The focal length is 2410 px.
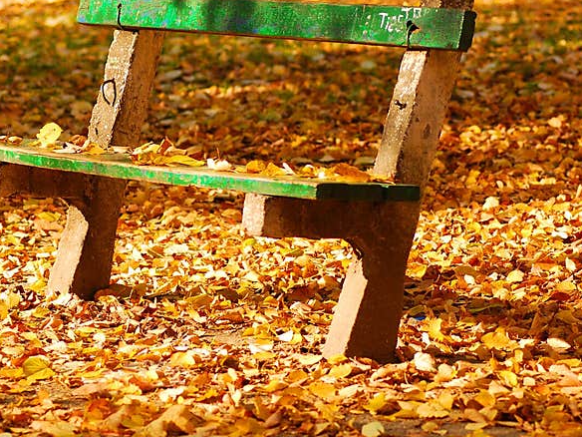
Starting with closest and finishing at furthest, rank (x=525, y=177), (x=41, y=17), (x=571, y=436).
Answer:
(x=571, y=436), (x=525, y=177), (x=41, y=17)

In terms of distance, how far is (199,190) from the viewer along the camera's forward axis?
42.0ft

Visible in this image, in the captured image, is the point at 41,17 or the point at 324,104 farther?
the point at 41,17

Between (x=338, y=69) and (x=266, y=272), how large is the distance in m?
6.64

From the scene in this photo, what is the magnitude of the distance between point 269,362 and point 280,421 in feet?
3.87

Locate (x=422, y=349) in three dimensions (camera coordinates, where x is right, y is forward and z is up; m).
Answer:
(0.44, 8.13, -0.44)

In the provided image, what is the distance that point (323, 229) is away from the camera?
7231 mm

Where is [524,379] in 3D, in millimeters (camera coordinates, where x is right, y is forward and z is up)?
(717, 7408, -494)

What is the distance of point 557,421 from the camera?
6689 millimetres

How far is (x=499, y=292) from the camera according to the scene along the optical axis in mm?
9129

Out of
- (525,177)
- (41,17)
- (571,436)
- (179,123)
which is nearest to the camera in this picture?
(571,436)

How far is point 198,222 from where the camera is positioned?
11.6 m

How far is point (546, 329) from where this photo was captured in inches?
330

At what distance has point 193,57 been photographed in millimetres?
17241

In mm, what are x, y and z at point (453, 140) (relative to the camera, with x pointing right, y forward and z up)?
(918, 13603, 441)

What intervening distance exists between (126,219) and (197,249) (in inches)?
47.2

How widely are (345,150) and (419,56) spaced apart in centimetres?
605

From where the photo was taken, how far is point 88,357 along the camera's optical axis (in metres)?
8.13

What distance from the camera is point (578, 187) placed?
11676mm

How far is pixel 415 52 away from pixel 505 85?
7819mm

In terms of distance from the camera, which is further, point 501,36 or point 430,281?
point 501,36

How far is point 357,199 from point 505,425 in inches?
32.1

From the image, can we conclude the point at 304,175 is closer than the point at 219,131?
Yes
